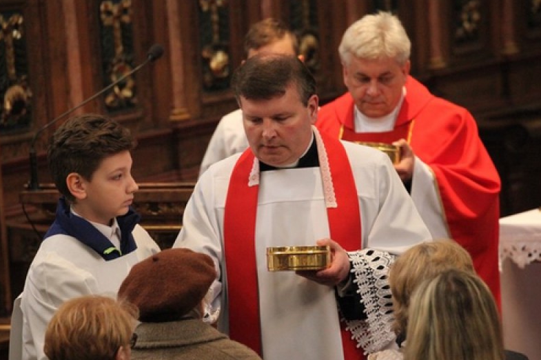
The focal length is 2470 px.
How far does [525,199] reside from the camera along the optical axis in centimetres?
1895

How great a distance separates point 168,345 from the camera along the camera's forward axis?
5.96 m

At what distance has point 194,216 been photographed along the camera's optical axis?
7861mm

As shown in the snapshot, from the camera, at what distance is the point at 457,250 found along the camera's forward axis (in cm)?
619

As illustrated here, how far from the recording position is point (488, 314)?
5.35 meters

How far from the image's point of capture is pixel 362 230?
25.5ft

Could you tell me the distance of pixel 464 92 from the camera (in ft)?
72.4

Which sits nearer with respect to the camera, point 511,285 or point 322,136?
point 322,136

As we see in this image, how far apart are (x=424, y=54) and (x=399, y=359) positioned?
15.3 metres

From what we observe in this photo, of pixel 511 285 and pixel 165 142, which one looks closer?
pixel 511 285

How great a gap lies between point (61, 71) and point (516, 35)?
989cm

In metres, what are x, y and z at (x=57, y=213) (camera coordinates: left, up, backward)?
(0.64, -0.10, -7.43)

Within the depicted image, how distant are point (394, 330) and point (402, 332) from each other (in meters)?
0.04

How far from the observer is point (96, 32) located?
14994 mm

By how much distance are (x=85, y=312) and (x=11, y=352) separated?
7.22 ft

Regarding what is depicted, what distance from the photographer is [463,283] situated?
5349 mm

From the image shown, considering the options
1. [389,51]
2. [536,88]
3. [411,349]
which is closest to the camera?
[411,349]

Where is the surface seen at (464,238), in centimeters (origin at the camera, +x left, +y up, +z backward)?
(-80, -24, -1015)

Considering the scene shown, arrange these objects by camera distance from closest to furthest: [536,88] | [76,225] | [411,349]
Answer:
1. [411,349]
2. [76,225]
3. [536,88]

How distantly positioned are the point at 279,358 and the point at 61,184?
0.88 metres

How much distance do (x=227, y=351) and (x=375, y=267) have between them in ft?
4.67

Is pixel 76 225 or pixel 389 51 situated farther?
pixel 389 51

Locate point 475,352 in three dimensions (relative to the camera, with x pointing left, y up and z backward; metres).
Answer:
(-0.44, -0.37, -5.27)
